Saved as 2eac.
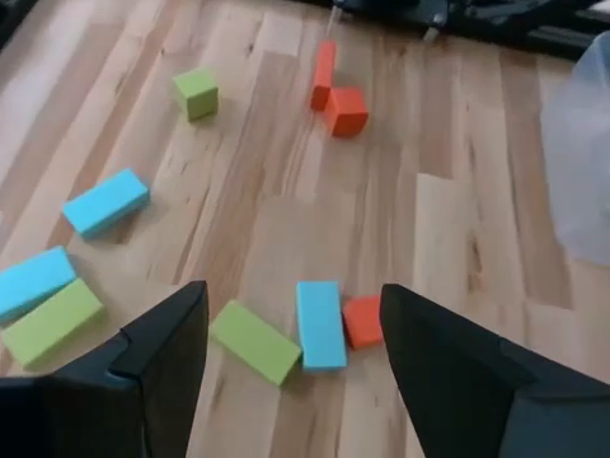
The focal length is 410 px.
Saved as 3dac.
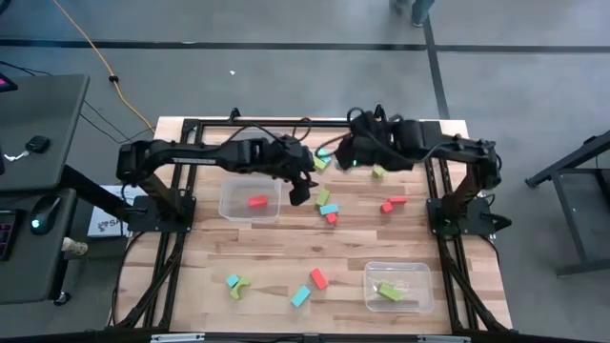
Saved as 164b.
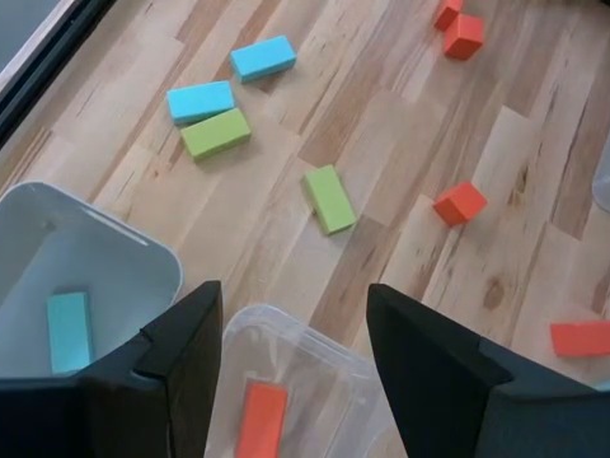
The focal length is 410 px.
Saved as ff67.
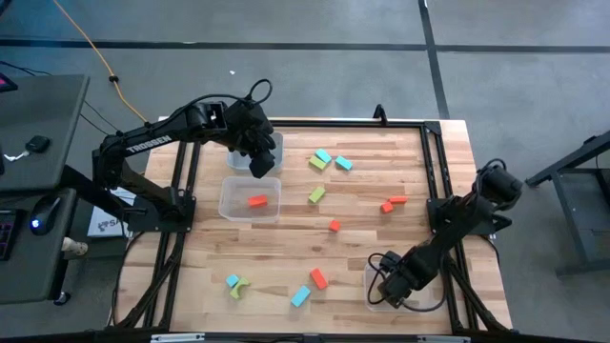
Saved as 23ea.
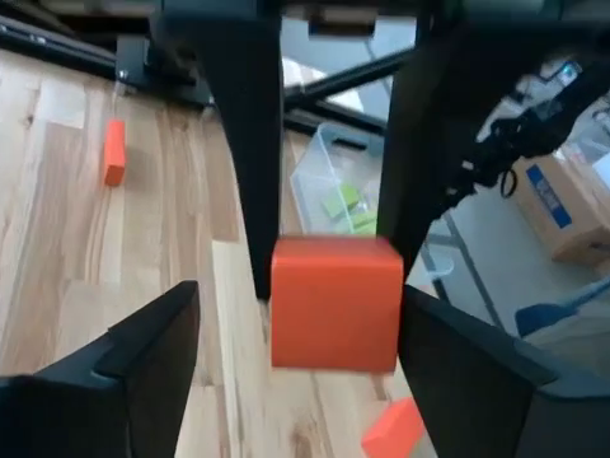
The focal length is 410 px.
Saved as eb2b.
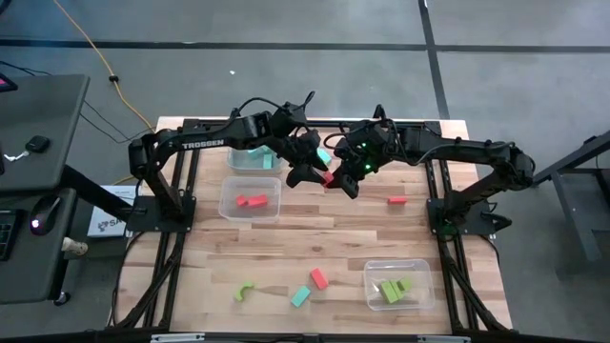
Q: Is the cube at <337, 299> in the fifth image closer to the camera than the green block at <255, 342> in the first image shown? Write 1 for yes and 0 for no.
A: 1
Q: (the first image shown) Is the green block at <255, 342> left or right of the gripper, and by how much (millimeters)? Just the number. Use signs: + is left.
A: 20
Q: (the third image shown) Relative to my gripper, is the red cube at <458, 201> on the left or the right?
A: right
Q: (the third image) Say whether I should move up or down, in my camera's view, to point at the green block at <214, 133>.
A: up
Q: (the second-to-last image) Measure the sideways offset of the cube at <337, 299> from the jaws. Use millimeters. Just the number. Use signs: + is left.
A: -6
